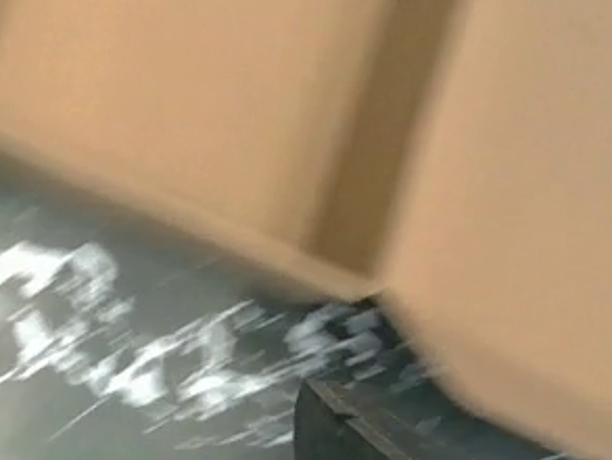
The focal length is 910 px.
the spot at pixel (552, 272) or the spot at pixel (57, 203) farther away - The spot at pixel (552, 272)
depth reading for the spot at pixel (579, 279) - 453 mm
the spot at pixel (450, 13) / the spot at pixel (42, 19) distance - 173 mm
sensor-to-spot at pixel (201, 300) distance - 408 mm
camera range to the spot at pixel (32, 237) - 373 mm
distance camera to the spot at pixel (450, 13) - 414 mm
